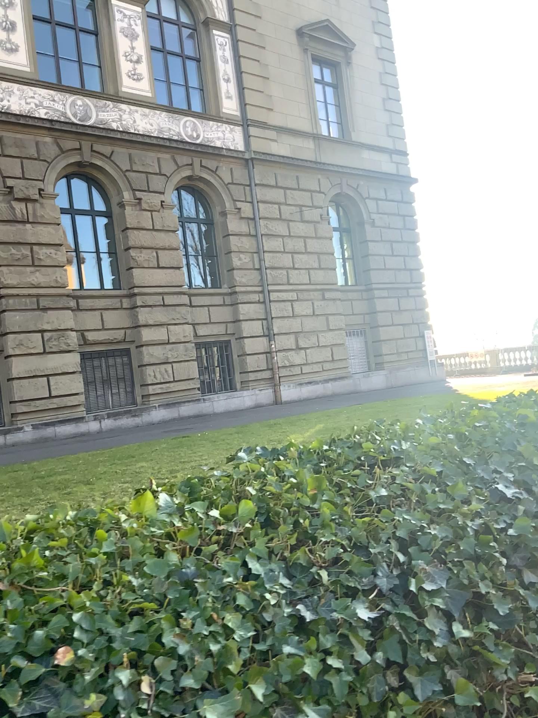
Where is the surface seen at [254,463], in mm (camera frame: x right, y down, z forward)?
(-39, 343, 1830)

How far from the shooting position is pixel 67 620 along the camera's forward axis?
1.05 metres

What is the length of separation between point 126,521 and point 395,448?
0.93 meters

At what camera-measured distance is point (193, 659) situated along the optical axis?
102cm

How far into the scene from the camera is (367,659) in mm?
1127

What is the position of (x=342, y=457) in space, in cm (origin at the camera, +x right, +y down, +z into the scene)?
(23, 33, 183)

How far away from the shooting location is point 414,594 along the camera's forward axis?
132cm

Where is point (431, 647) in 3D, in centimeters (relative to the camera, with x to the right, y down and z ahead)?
(33, 59, 119)

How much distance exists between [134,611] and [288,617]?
0.99ft

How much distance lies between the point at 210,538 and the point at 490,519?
2.48 feet

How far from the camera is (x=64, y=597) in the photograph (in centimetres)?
109

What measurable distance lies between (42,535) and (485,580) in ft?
3.36

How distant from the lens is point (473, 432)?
84.6 inches

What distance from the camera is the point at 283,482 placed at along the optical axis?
1.64 meters

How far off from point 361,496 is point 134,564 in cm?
66

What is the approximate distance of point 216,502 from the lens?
151 centimetres

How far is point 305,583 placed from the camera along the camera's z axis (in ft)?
4.18
